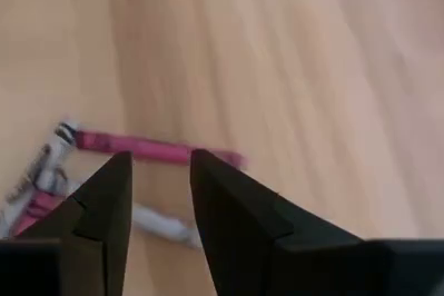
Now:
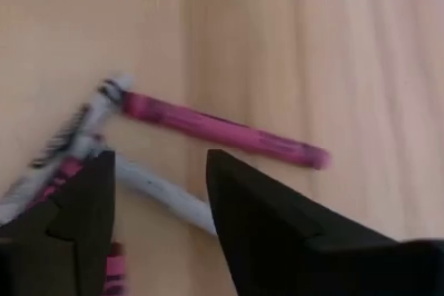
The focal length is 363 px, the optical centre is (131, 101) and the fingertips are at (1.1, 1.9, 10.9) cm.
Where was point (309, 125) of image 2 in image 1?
[230, 136]
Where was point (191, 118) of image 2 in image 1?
[133, 145]
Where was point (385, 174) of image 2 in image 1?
[294, 168]
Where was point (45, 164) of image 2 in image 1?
[19, 197]
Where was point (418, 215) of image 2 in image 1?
[326, 205]
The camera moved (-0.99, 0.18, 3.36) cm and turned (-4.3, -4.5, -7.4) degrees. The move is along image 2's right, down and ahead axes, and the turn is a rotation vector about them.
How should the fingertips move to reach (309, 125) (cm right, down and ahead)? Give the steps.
Match in image 1: (230, 136)
Lens distortion: small
Corrected for the turn = (230, 136) rotated by (4.3, 4.5, 7.4) degrees = (257, 124)
Parallax in x = 257 - 309 = -52 px
Pixels from centre = 257 - 131 = 126 px
Depth = (focal length * move right - pixels from centre * move ahead) / parallax = (363 * (-0.99) - 126 * 3.36) / (-52) = (-359.37 - 423.36) / (-52) = -782.73 / (-52) = 15.1 cm
Right of the camera = (x - centre x) * depth / focal length = (309 - 131) * 15.1 / 363 = 7.4 cm
Down from the camera = (y - centre y) * depth / focal length = (125 - 101) * 15.1 / 363 = 1.0 cm
From the fingertips = (right, down, depth) - fingertips = (7.4, 1.0, 15.1) - (1.1, 1.9, 10.9) = (6.3, -0.9, 4.2) cm
Between the fingers? no
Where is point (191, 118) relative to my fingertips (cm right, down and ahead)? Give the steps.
Match in image 1: (133, 145)
Lens distortion: small
Corrected for the turn = (133, 145) rotated by (4.3, 4.5, 7.4) degrees = (157, 119)
Parallax in x = 157 - 191 = -34 px
Pixels from centre = 157 - 131 = 26 px
Depth = (focal length * move right - pixels from centre * move ahead) / parallax = (363 * (-0.99) - 26 * 3.36) / (-34) = (-359.37 - 87.36) / (-34) = -446.73 / (-34) = 13.1 cm
Right of the camera = (x - centre x) * depth / focal length = (191 - 131) * 13.1 / 363 = 2.2 cm
Down from the camera = (y - centre y) * depth / focal length = (118 - 101) * 13.1 / 363 = 0.6 cm
From the fingertips = (right, down, depth) - fingertips = (2.2, 0.6, 13.1) - (1.1, 1.9, 10.9) = (1.1, -1.3, 2.2) cm
Between the fingers? no
